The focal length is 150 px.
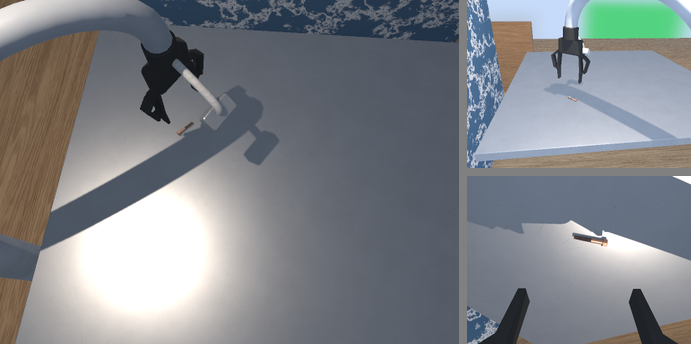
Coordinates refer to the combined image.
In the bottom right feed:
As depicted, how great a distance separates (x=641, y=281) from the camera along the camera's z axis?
0.23 meters

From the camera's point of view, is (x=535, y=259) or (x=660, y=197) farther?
(x=535, y=259)

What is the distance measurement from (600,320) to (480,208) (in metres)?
0.28

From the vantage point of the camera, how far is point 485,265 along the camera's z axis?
8.87 inches

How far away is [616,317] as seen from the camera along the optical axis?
0.30m

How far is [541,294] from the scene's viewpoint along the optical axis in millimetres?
262

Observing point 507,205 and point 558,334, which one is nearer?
point 507,205

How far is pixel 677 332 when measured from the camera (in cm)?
154.1

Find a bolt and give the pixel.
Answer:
[592,240]

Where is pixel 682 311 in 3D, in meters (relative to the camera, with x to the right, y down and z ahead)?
(0.194, 0.097, 0.276)

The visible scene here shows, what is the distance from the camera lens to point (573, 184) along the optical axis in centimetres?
15.2

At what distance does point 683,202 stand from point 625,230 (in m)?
0.07

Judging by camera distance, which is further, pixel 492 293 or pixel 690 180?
pixel 492 293

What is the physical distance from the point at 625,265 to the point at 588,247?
63mm

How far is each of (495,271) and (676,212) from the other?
0.26 metres

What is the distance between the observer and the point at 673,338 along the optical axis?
5.306 ft

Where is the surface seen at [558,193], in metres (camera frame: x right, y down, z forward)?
(-0.022, -0.071, 0.158)

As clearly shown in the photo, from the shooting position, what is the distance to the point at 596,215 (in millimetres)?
170
